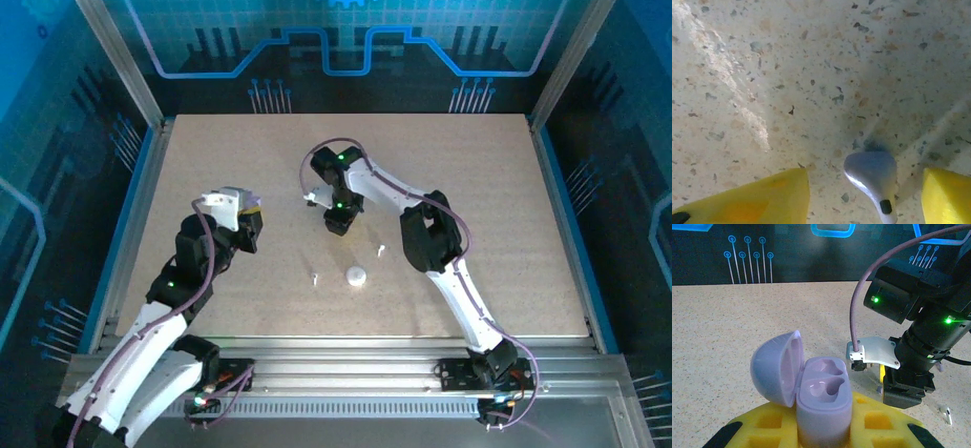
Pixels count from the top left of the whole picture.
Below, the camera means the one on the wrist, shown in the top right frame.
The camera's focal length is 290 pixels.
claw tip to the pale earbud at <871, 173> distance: 0.011 meters.
